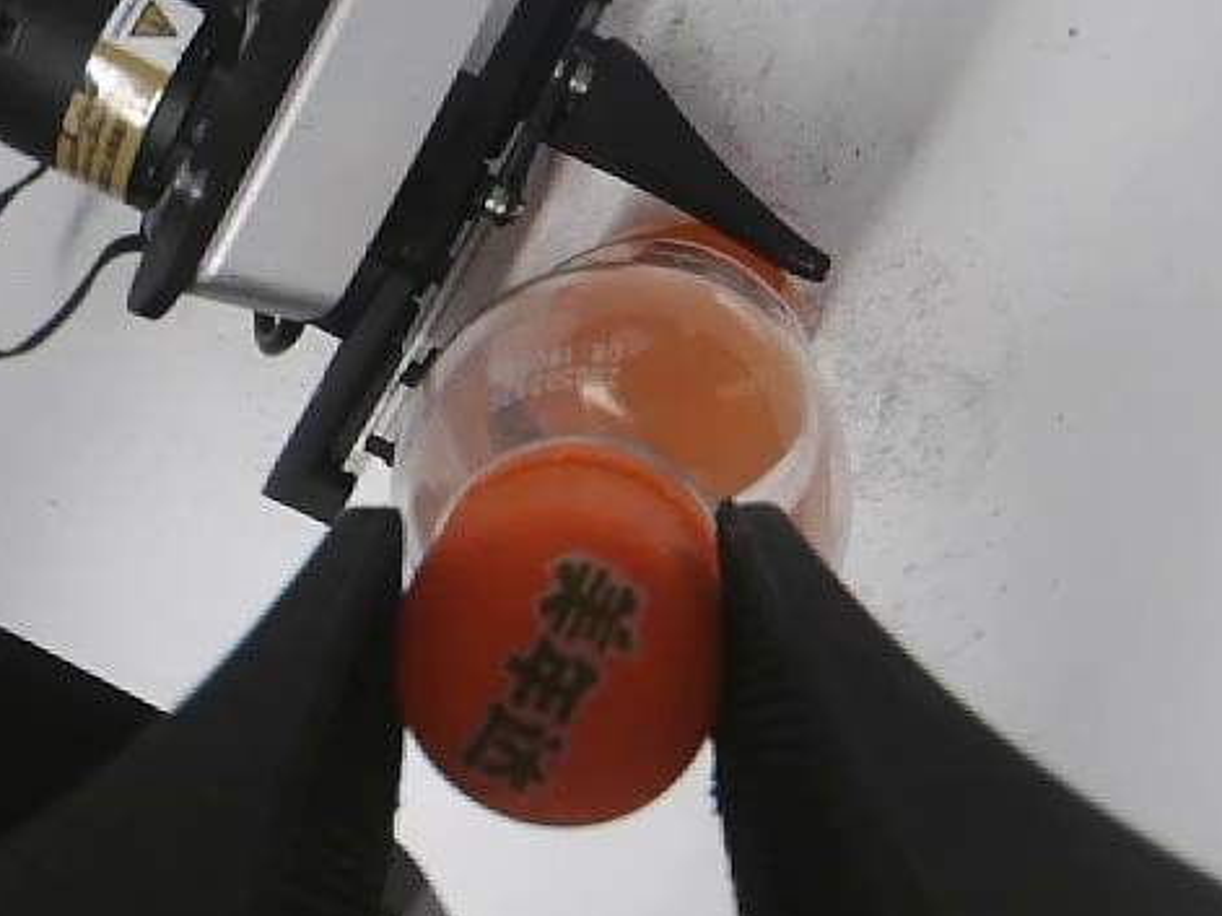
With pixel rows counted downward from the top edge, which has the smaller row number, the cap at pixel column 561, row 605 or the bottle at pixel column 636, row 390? The bottle
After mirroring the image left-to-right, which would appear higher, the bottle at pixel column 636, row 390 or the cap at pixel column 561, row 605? The bottle
